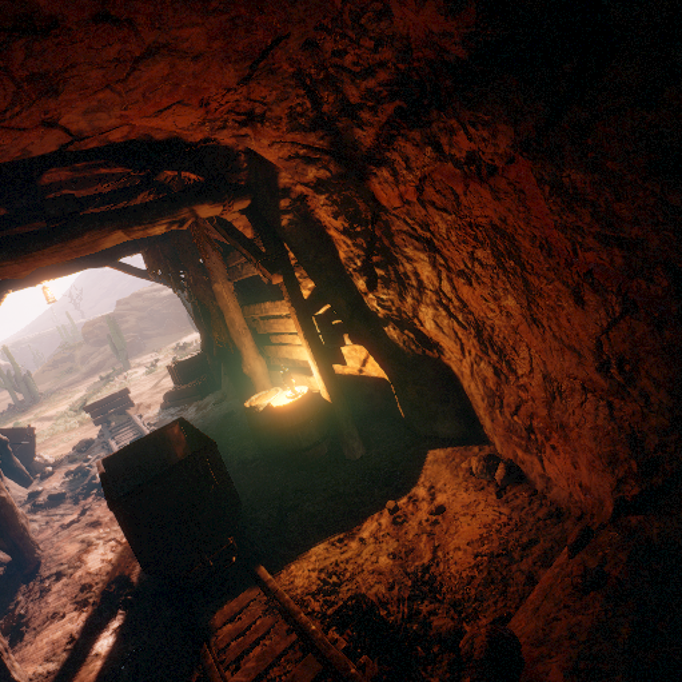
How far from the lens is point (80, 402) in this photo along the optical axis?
68.7 ft

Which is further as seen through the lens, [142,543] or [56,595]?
[56,595]

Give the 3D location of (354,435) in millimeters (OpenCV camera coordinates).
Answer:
(193, 1302, 6074)

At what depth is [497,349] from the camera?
4.06m

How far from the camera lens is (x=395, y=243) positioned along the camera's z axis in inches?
171

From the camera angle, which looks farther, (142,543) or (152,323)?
(152,323)

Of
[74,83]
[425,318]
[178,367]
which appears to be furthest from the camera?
[178,367]

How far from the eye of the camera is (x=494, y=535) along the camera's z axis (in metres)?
3.93

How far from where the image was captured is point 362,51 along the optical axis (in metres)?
3.21

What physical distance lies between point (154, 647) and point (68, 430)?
1439 cm

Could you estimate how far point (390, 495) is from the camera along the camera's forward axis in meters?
5.00

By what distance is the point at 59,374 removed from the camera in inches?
1394

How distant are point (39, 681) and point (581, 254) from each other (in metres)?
6.15

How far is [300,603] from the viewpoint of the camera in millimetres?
3955

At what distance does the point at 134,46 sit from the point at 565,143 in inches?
110

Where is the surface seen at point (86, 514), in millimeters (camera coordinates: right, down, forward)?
(-4195, 2831, 7320)

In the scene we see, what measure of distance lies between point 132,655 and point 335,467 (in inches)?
115

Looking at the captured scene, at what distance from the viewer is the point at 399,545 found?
4.14 m

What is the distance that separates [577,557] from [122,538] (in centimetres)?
568

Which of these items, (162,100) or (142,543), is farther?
(142,543)

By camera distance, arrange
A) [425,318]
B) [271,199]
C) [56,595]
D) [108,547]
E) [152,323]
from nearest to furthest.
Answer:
[425,318], [271,199], [56,595], [108,547], [152,323]

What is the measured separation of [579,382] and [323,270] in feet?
10.3

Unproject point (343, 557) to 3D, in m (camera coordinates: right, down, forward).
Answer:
(0.03, 2.03, 4.21)
